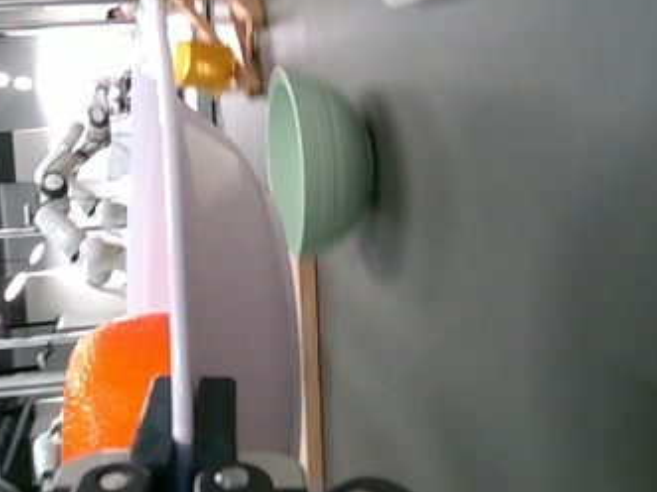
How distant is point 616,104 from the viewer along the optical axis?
0.261 m

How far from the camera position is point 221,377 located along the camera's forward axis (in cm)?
16.0

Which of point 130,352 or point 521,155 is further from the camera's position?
point 521,155

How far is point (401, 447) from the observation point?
52.8 cm

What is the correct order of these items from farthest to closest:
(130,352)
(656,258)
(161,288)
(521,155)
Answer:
(521,155), (161,288), (656,258), (130,352)

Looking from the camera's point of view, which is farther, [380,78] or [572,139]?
[380,78]

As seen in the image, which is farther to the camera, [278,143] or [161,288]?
[278,143]

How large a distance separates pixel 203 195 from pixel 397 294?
334 mm

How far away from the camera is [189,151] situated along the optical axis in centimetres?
18.3

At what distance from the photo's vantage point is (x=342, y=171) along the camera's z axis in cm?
50.0

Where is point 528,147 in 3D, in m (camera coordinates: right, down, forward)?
(0.080, -0.040, 0.321)

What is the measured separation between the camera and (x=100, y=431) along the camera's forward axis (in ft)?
0.655

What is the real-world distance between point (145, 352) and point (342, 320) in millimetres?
443

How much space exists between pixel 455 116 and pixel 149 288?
7.17 inches

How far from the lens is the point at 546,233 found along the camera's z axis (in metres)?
0.315

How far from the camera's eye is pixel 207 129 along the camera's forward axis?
0.197m

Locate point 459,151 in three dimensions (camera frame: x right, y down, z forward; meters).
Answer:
(0.063, -0.047, 0.387)

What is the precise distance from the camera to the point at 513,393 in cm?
36.2

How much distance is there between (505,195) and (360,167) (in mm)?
175

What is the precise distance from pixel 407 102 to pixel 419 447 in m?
0.209

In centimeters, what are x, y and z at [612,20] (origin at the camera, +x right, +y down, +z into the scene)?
(9.2, -7.4, 25.7)

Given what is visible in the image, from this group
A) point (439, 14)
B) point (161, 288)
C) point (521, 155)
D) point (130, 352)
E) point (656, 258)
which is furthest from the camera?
point (439, 14)

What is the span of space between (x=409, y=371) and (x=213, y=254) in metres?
0.340
